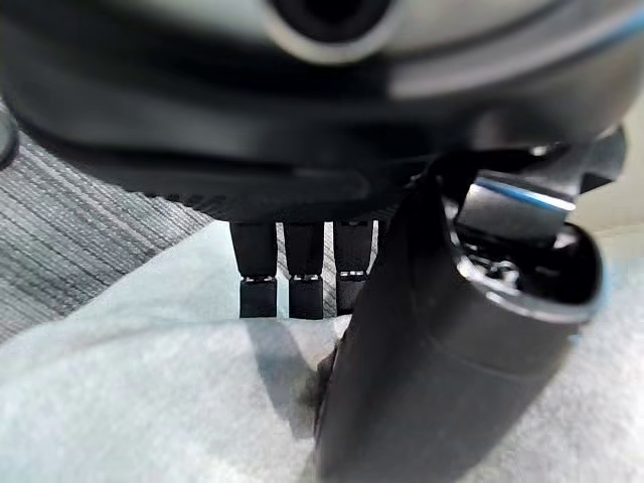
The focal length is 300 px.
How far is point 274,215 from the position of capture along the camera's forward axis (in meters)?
0.086

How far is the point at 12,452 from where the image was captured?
85 mm

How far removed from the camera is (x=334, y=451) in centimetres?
7.6

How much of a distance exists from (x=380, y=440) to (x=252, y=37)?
0.245ft

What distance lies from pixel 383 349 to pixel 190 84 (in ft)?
0.181

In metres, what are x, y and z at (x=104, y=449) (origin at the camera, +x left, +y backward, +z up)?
(0.065, -0.085, -0.055)

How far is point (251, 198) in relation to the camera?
0.069m

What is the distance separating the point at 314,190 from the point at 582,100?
45mm

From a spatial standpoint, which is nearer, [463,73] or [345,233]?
[463,73]

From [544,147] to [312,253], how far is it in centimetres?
10.3

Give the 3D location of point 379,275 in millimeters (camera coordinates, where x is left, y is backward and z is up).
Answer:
(-9, -65, -5)

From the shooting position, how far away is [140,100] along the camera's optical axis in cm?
4.5

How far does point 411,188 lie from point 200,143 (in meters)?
0.042

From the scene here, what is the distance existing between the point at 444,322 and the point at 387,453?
36mm

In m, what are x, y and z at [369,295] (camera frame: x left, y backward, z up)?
(-0.007, -0.067, -0.009)

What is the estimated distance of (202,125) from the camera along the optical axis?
4.8 centimetres

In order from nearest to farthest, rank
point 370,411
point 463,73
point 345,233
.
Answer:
point 463,73, point 370,411, point 345,233

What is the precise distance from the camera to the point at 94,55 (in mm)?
40

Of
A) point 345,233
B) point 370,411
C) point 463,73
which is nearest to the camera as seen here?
point 463,73

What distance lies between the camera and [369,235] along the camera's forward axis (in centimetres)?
13.4

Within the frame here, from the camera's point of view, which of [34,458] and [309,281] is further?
[309,281]

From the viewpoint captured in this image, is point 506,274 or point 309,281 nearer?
point 506,274

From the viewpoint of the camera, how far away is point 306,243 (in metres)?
0.138
